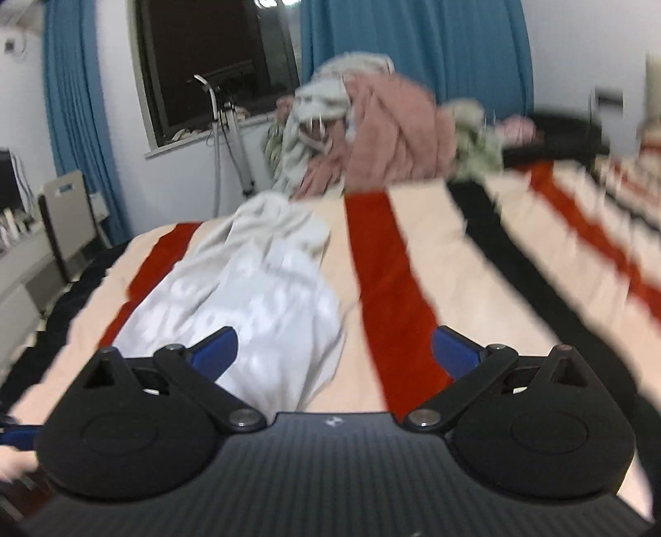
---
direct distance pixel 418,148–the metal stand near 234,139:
797 mm
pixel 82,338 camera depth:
344 mm
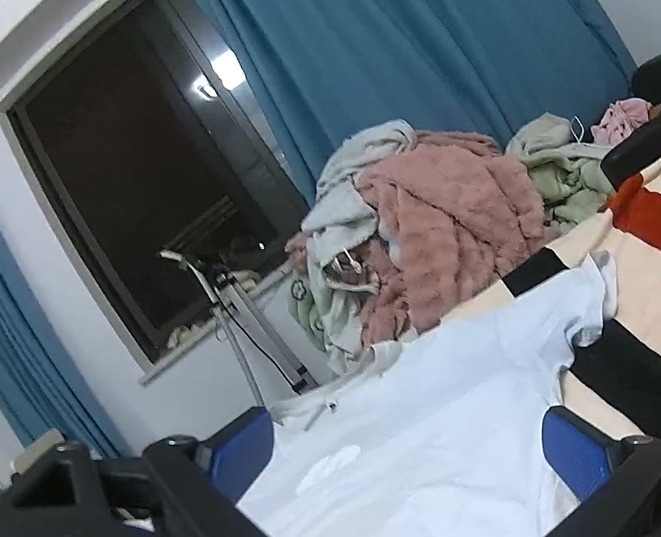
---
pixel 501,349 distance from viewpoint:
597 mm
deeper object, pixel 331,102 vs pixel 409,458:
pixel 331,102
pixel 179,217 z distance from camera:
2074 mm
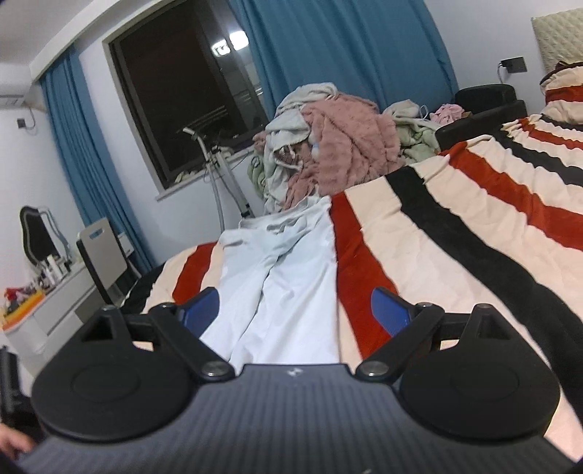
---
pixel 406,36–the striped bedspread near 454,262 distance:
1907 mm
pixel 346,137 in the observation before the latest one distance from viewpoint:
1812 mm
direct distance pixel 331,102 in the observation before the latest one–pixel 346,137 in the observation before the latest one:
142 mm
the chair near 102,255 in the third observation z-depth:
1232 mm
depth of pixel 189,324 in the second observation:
2069 mm
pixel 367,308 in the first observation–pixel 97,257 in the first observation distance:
652 mm
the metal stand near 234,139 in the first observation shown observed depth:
1257 mm
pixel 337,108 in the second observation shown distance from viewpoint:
1806 mm
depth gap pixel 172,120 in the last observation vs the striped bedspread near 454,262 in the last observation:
1418 mm
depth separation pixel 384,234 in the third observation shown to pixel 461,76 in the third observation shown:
1015 mm
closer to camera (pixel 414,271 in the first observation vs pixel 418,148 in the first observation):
pixel 414,271 in the first observation
